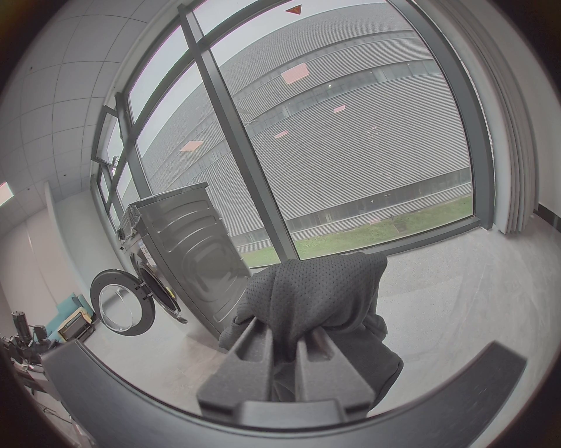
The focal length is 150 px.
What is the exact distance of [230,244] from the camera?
0.774 metres

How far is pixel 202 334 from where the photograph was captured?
1.913 ft

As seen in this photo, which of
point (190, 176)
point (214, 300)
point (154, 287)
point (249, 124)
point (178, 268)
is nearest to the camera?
point (178, 268)

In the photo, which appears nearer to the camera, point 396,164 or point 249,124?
point 396,164

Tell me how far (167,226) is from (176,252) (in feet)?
0.345

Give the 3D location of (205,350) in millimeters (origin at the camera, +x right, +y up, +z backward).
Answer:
(-452, -761, -678)

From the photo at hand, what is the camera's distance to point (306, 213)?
103.3 cm

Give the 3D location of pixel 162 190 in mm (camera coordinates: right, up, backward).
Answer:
(-1325, 373, -1414)

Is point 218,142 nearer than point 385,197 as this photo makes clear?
No

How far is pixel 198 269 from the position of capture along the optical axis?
0.572 m

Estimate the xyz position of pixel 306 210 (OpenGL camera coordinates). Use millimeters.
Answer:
(171, 87, -1024)

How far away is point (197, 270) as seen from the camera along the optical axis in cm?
56.6

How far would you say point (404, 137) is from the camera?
2.120ft

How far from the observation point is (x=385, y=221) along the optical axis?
0.885 m

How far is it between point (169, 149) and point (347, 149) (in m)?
1.560

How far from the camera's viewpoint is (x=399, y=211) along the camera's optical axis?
0.832 metres

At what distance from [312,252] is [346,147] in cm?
76.8

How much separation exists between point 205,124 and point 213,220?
2.718ft

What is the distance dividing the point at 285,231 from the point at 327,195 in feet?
1.285

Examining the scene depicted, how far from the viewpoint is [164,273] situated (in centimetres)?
44.3

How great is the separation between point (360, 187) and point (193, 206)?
36.35 inches

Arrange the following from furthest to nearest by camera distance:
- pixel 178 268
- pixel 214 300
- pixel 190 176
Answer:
pixel 190 176 > pixel 214 300 > pixel 178 268

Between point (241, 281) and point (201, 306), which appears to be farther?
point (241, 281)
